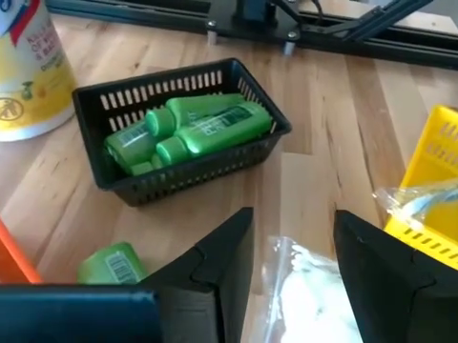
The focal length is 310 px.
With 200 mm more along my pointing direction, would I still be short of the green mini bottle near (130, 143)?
No

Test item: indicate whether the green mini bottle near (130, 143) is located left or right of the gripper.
Left

